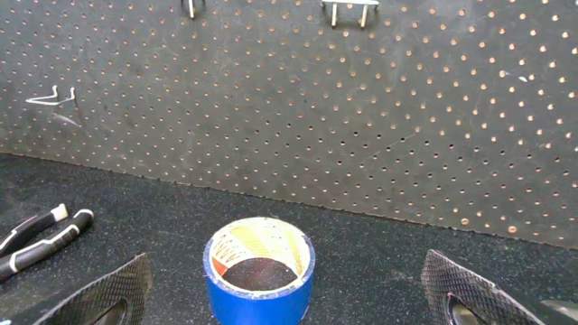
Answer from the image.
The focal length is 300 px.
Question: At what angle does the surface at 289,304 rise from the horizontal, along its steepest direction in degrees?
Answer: 88

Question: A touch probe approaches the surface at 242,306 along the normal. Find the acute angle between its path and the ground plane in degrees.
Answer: 1

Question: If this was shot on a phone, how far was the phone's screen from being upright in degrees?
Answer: 29

